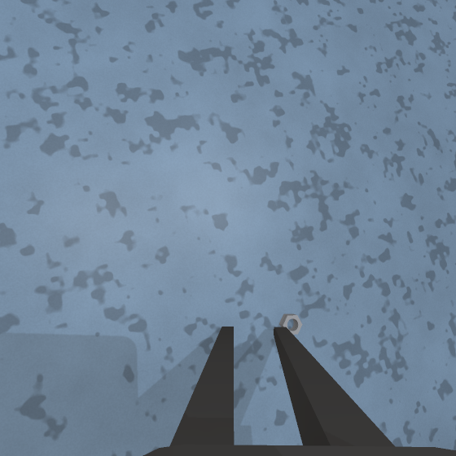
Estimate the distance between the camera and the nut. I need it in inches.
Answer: 5.9 inches
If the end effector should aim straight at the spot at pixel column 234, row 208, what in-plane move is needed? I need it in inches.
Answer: 0.4 inches left, 2.4 inches up
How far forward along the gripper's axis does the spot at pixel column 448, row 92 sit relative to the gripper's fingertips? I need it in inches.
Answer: 3.0 inches
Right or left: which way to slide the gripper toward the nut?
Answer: right
